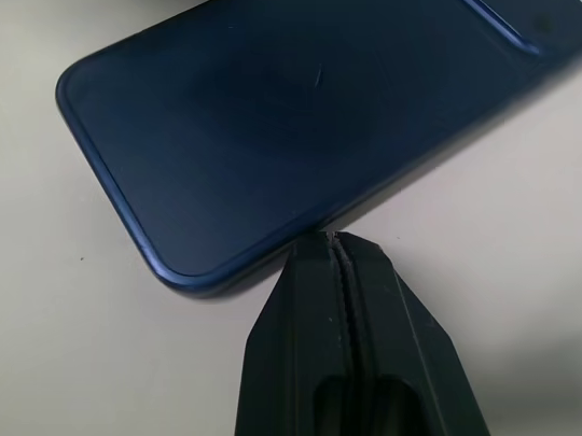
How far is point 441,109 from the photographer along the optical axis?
0.106 metres

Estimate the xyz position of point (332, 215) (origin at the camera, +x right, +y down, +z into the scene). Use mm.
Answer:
(9, -1, 97)

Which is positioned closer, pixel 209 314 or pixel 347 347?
pixel 347 347

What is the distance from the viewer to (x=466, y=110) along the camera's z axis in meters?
0.106

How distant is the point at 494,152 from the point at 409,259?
0.126 ft

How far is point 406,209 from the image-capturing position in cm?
10.5

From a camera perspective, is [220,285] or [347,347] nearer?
[347,347]

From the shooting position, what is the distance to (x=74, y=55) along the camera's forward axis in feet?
0.412

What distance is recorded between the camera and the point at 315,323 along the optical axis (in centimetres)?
6.3

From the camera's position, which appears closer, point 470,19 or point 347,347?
point 347,347

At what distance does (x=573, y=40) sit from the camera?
0.115 m

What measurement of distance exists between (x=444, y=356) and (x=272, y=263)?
45 millimetres

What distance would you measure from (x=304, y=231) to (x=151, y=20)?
85 millimetres

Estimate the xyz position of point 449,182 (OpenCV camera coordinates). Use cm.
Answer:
(4.0, -0.9, 10.8)

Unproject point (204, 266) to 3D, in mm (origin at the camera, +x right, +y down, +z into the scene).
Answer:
(-19, 10, 91)

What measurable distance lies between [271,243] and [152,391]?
0.041 metres

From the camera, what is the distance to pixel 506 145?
112mm

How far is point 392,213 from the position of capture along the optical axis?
10.4 cm

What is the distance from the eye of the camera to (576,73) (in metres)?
0.120
